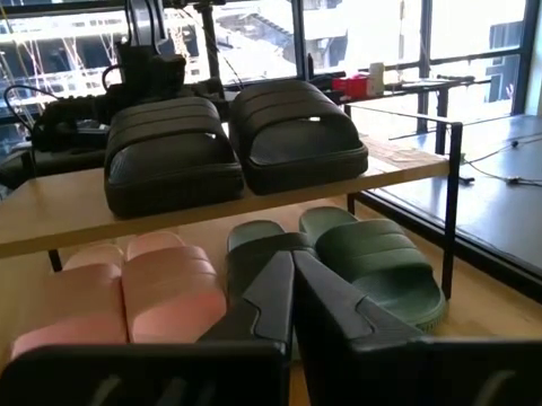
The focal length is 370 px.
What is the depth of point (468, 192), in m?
2.829
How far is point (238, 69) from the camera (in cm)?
343.6
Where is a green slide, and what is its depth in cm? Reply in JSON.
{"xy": [367, 249], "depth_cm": 36.4}
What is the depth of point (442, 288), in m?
0.370
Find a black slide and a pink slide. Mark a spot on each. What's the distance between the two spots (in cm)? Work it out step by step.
Black slide: pixel (171, 162), depth ≈ 26.1 cm
Pink slide: pixel (158, 305), depth ≈ 31.4 cm
Difference across the image ≈ 11.9 cm
Depth difference = 31.4 - 26.1 = 5.3 cm
Distance = √(difference across the image² + depth difference²) = √(11.9² + 5.3²) = 13.0 cm
